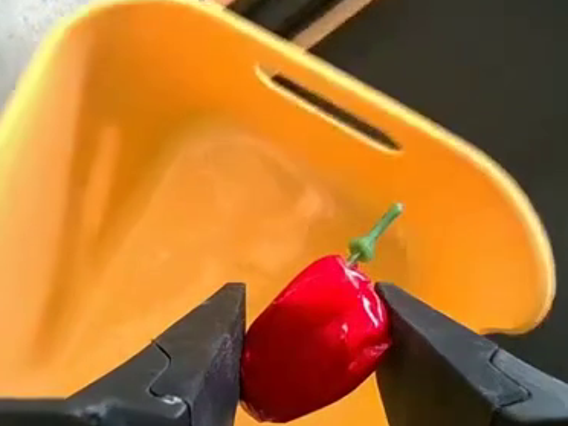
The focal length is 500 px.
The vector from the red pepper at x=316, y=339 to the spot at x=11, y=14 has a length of 1025mm.
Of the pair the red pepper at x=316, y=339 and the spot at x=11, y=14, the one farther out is the spot at x=11, y=14.
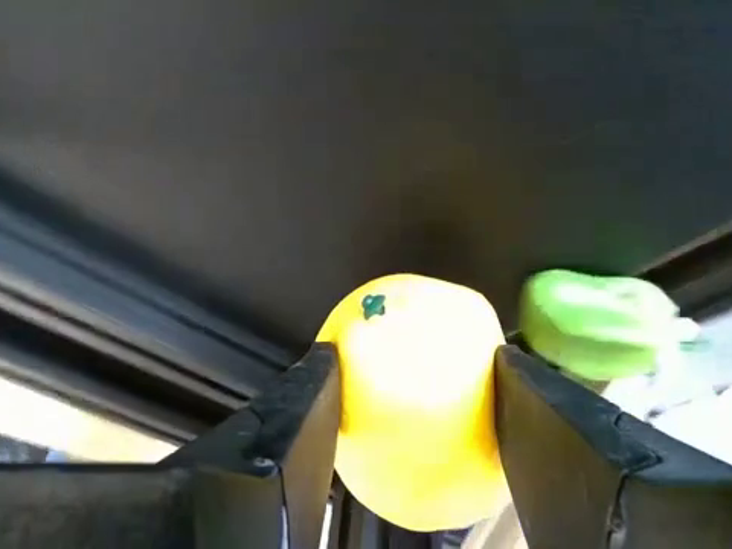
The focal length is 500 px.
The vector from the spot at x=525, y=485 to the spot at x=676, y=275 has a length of 92mm.
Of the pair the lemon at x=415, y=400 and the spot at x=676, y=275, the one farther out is the spot at x=676, y=275.
